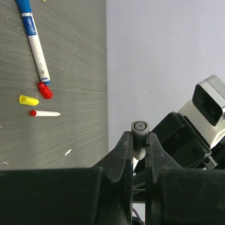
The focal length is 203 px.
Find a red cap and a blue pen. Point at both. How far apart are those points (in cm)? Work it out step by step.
Red cap: at (44, 90), depth ~ 34.3 cm
Blue pen: at (35, 42), depth ~ 31.8 cm
Difference across the image ~ 7.4 cm
Depth difference = 34.3 - 31.8 = 2.5 cm
Distance = sqrt(difference across the image**2 + depth difference**2) = sqrt(7.4**2 + 2.5**2) = 7.8 cm
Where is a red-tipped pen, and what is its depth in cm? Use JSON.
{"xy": [45, 114], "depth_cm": 35.1}
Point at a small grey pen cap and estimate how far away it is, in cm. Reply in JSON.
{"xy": [139, 128], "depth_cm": 13.3}
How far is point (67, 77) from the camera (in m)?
0.442
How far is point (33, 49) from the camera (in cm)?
32.2
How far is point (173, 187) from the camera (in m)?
0.033
